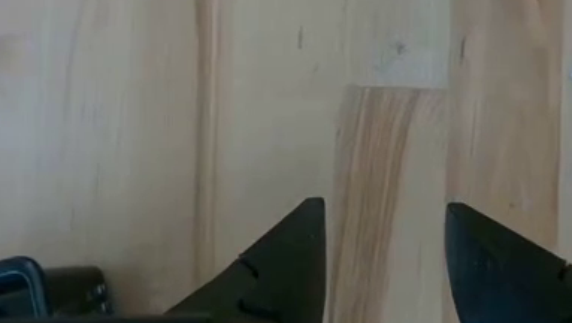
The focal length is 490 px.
The spot at (487, 57) appears at a camera distance of 178 mm.
The spot at (545, 141) appears at a camera distance of 175 mm.
The spot at (466, 35) appears at a camera distance of 179 mm.
The spot at (441, 298) appears at a camera distance of 185 mm.
The spot at (56, 75) appears at a camera distance of 214 mm.
The spot at (38, 183) appears at a camera distance of 217 mm.
